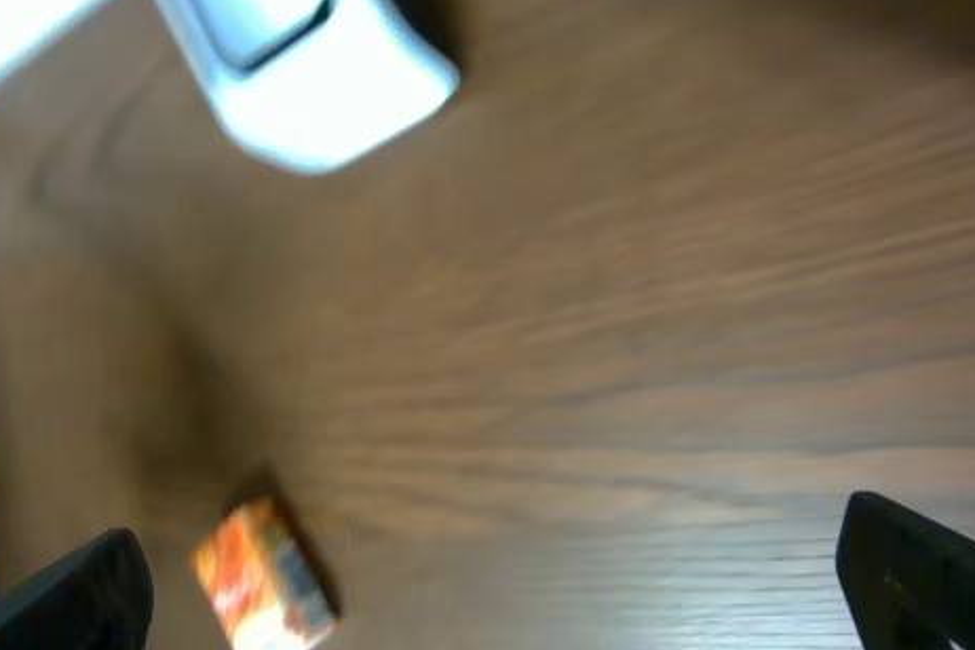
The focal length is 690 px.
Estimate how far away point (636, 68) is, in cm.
26.3
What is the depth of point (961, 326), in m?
0.21
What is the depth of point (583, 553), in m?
0.28
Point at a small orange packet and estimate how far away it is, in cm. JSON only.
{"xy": [252, 566], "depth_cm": 33.7}
